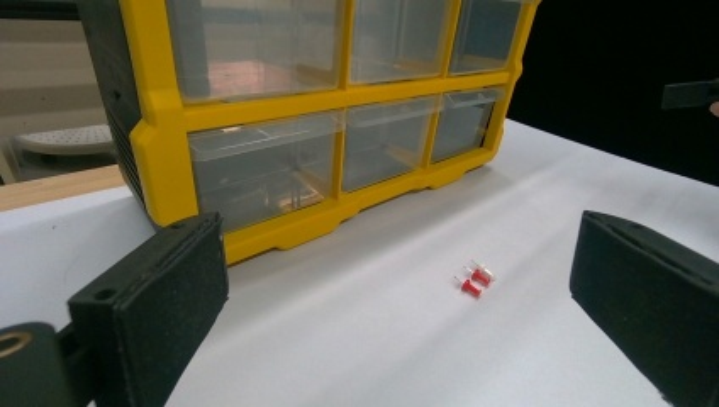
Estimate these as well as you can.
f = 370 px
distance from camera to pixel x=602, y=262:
3.2 in
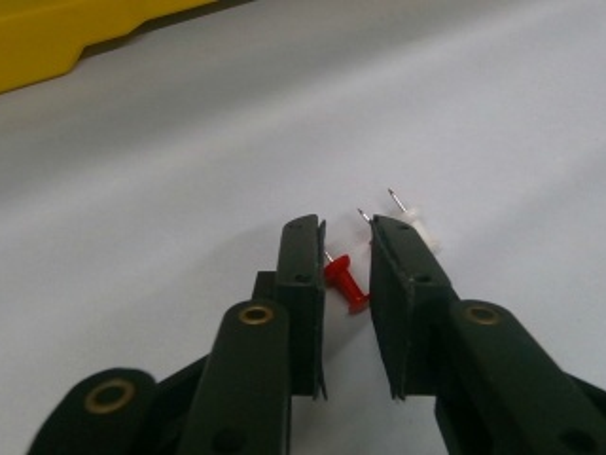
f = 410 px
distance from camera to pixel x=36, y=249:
4.3 in
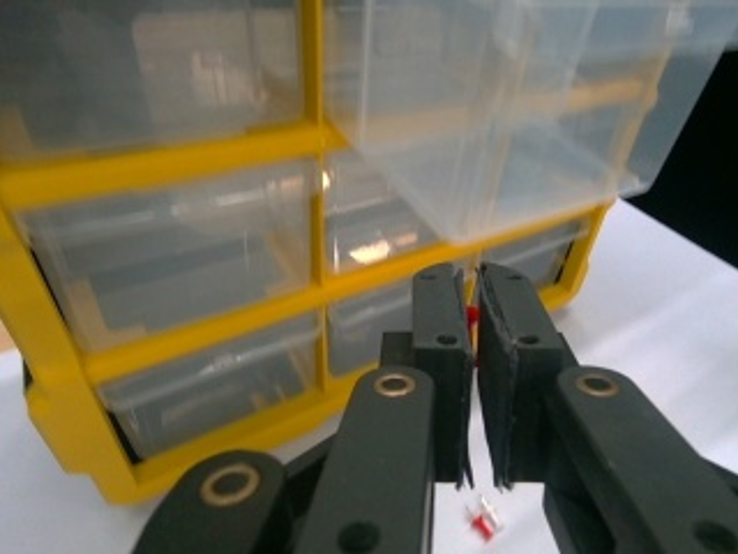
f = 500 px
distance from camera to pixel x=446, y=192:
6.5 in
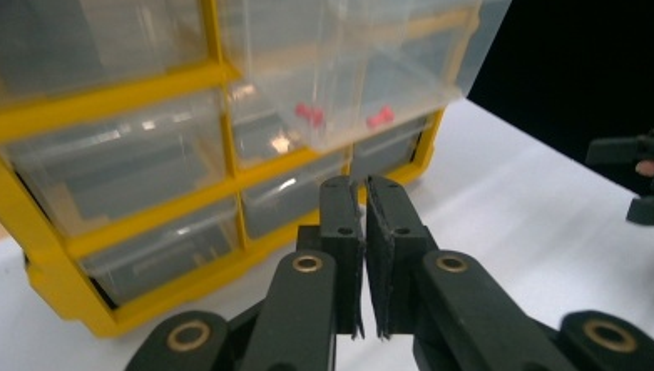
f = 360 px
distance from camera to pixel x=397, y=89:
6.8 in
